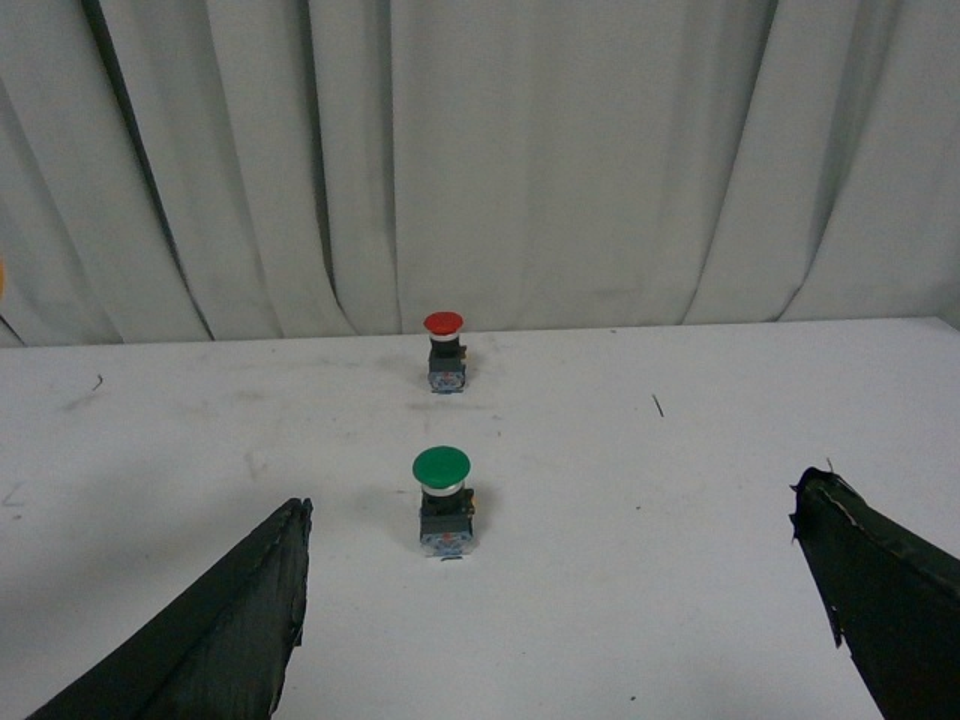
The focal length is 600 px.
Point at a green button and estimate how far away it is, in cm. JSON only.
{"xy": [441, 465], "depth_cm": 39.3}
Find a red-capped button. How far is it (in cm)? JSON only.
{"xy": [441, 323], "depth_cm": 57.5}
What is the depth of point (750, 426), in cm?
54.2
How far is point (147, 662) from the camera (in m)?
0.066
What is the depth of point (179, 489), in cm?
49.4
